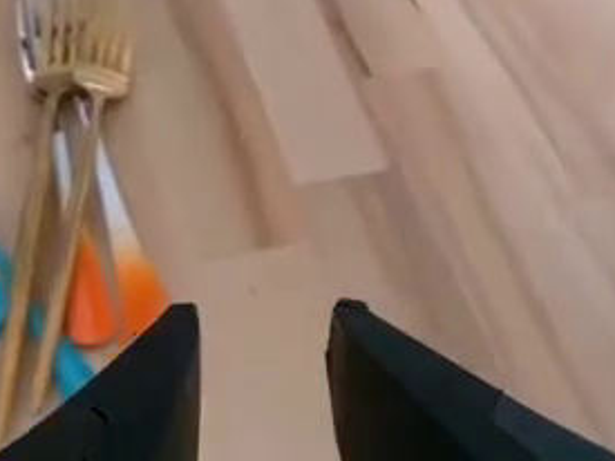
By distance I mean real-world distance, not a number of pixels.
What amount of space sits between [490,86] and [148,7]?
0.164 metres

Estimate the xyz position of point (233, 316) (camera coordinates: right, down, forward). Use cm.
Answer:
(-2.7, 3.1, 26.0)

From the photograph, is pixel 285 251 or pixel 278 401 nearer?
pixel 278 401

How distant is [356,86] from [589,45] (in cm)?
11.6

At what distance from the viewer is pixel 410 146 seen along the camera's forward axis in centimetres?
31.3

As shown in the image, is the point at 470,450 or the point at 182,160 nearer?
the point at 470,450

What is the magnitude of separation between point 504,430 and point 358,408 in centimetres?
2.5

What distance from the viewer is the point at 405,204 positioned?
0.296 meters

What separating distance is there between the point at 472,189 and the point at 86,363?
166 mm

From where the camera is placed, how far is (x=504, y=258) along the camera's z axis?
0.942 feet

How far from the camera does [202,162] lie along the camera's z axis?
0.973 ft

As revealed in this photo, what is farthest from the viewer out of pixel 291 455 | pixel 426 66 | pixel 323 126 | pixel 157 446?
pixel 426 66

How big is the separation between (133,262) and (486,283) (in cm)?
13.1

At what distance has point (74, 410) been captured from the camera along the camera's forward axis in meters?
0.069

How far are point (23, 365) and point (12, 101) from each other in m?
0.125

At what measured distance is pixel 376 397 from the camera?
87 millimetres

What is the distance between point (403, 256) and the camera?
283mm

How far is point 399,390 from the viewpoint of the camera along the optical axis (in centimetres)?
8.1

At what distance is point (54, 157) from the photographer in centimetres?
28.8

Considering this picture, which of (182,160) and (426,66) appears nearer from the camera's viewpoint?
(182,160)

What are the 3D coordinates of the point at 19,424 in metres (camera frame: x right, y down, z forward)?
(-0.094, 0.064, 0.229)

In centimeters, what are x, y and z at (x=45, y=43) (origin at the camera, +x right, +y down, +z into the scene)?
(-11.9, -8.5, 31.5)

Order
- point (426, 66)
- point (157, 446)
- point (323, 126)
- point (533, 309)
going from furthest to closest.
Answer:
point (426, 66) → point (323, 126) → point (533, 309) → point (157, 446)
